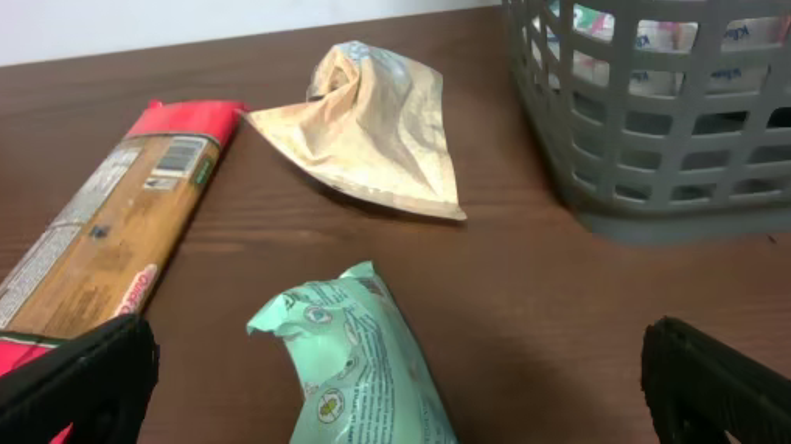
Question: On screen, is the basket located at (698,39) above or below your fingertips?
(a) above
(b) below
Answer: (a)

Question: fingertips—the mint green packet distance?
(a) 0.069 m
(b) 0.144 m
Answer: (b)

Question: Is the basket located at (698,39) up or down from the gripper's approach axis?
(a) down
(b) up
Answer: (b)

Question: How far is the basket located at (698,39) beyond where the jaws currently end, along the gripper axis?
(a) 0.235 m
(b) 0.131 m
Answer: (b)

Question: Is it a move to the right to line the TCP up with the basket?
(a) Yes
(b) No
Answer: (a)

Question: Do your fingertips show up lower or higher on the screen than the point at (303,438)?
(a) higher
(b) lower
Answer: (a)

